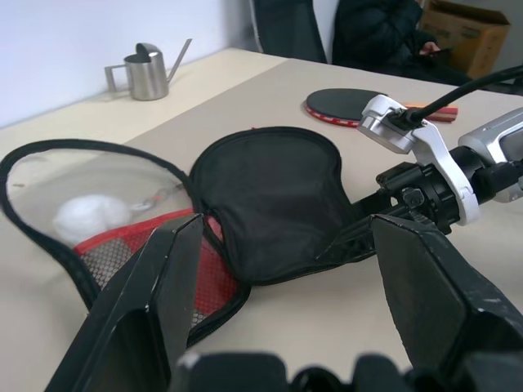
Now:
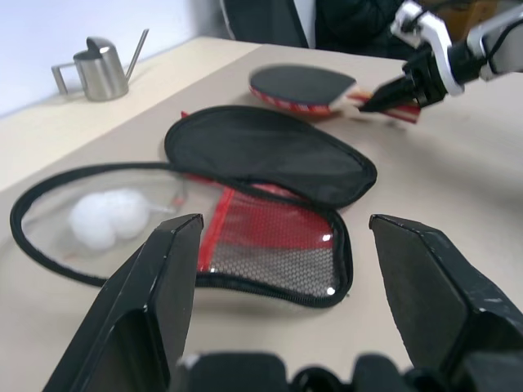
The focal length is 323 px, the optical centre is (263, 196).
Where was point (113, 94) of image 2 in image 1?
[156, 95]
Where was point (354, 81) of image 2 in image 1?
[378, 94]
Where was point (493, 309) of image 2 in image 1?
on the gripper
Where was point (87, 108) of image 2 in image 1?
[131, 106]
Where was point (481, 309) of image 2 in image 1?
on the gripper
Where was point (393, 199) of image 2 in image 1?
hidden
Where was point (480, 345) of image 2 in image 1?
on the gripper
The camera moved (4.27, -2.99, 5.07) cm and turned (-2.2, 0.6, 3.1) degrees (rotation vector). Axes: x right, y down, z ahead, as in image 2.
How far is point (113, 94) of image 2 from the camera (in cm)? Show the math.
Same point in image 1: (156, 95)
Lens distortion: small
With the camera's turn undone = (156, 95) rotated by (2.2, -0.6, -3.1) degrees = (145, 87)
Disparity in x = 145 − 113 = 32 px
Pixels from centre = 145 − 263 = -118 px
Depth = (focal length × move right − pixels from centre × move ahead) / disparity = (323 × 4.27 − (-118) × 5.07) / 32 = (1379.21 − (-598.26)) / 32 = 1977.47 / 32 = 61.8 cm
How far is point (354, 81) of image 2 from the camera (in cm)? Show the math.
Same point in image 1: (378, 94)
Lens distortion: small
With the camera's turn undone = (378, 94) rotated by (2.2, -0.6, -3.1) degrees = (370, 75)
Disparity in x = 370 − 354 = 16 px
Pixels from centre = 370 − 263 = 107 px
Depth = (focal length × move right − pixels from centre × move ahead) / disparity = (323 × 4.27 − 107 × 5.07) / 16 = (1379.21 − 542.49) / 16 = 836.72 / 16 = 52.3 cm
